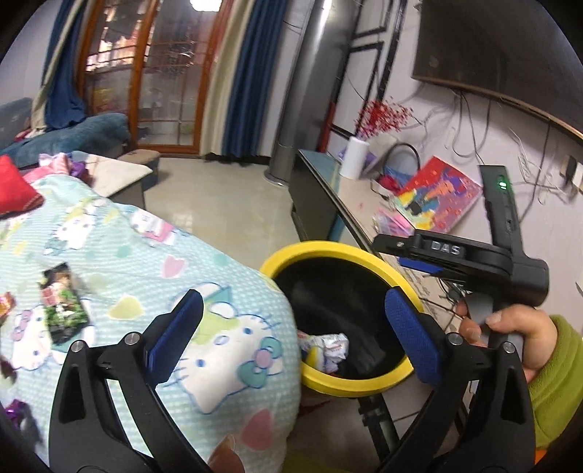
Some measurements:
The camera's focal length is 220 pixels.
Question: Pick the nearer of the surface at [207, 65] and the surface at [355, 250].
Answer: The surface at [355, 250].

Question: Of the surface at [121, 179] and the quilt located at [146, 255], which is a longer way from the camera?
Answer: The surface at [121, 179].

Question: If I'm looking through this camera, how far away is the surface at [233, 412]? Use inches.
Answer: 4.5 in.

